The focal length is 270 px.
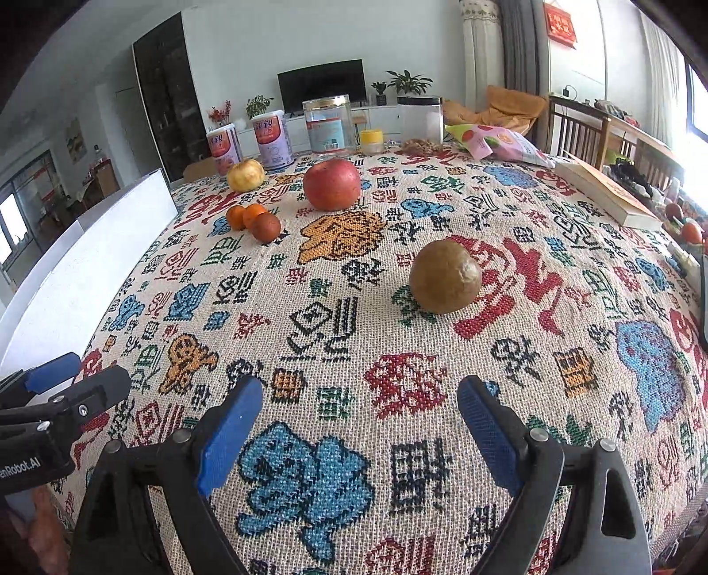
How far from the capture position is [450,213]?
274 millimetres

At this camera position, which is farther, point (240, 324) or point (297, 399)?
point (240, 324)

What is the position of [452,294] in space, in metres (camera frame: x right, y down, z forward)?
(0.056, -0.006, 0.155)

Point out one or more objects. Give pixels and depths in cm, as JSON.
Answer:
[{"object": "pear", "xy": [444, 276], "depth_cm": 15.4}]

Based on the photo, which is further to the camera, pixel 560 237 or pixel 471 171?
pixel 471 171

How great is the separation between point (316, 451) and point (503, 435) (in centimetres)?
9.4

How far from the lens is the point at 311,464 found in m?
0.119

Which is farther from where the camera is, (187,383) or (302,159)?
(302,159)

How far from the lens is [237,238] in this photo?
0.292 m

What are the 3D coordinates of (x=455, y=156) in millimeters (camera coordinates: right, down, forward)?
(176, -268, 419)

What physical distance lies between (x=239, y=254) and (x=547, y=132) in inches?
96.96

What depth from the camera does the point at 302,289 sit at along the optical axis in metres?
0.212

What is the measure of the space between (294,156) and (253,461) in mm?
577

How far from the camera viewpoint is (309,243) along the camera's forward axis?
256 millimetres

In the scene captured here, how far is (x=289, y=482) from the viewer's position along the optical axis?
11.3 cm

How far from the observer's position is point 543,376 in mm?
135

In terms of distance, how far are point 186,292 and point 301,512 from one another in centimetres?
22.5

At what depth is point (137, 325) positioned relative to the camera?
0.208 metres
